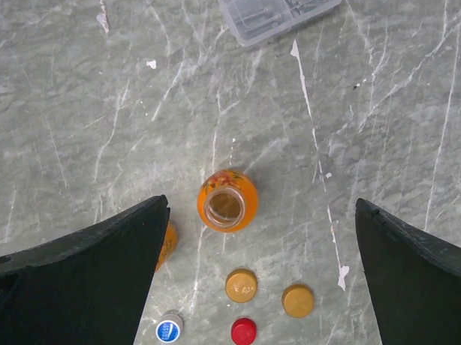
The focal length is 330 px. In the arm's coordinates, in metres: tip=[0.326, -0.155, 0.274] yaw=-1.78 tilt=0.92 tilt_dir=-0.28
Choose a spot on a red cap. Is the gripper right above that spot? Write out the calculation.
Red cap: at (245, 328)
Where the gripper would land: (251, 189)
Gap right in the image ~ -0.003 m
Gap up in the image ~ -0.175 m
Image right, in the arm's axes = (cos(yaw), sin(yaw)) = (cos(-1.78), sin(-1.78)) = (-0.208, -0.978)
Image up, in the arm's axes = (-sin(yaw), cos(yaw)) = (0.978, -0.208)
Move = gap right * image right + gap up * image up = -0.003 * (-0.208, -0.978) + (-0.175) * (0.978, -0.208) = (-0.171, 0.039) m
Target = tip + move = (0.326, -0.155) + (-0.171, 0.039) = (0.155, -0.116) m
Distance to move = sqrt((-0.171)**2 + 0.039**2) = 0.175 m
Lined up (within 0.02 m)? 0.175 >= 0.02, so no
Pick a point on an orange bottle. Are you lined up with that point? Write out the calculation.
Orange bottle: at (227, 196)
Where the gripper would land: (251, 189)
Gap right in the image ~ -0.023 m
Gap up in the image ~ -0.006 m
Image right, in the arm's axes = (cos(yaw), sin(yaw)) = (cos(-1.78), sin(-1.78)) = (-0.208, -0.978)
Image up, in the arm's axes = (-sin(yaw), cos(yaw)) = (0.978, -0.208)
Move = gap right * image right + gap up * image up = -0.023 * (-0.208, -0.978) + (-0.006) * (0.978, -0.208) = (-0.001, 0.024) m
Target = tip + move = (0.326, -0.155) + (-0.001, 0.024) = (0.325, -0.131) m
Distance to move = sqrt((-0.001)**2 + 0.024**2) = 0.024 m
Lined up (within 0.02 m)? 0.024 >= 0.02, so no
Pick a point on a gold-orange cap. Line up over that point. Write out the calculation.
Gold-orange cap: at (240, 279)
Where the gripper would land: (251, 189)
Gap right in the image ~ -0.010 m
Gap up in the image ~ -0.113 m
Image right, in the arm's axes = (cos(yaw), sin(yaw)) = (cos(-1.78), sin(-1.78)) = (-0.208, -0.978)
Image up, in the arm's axes = (-sin(yaw), cos(yaw)) = (0.978, -0.208)
Move = gap right * image right + gap up * image up = -0.010 * (-0.208, -0.978) + (-0.113) * (0.978, -0.208) = (-0.108, 0.033) m
Target = tip + move = (0.326, -0.155) + (-0.108, 0.033) = (0.218, -0.122) m
Distance to move = sqrt((-0.108)**2 + 0.033**2) = 0.113 m
Lined up to begin with (within 0.02 m)? 0.113 >= 0.02, so no
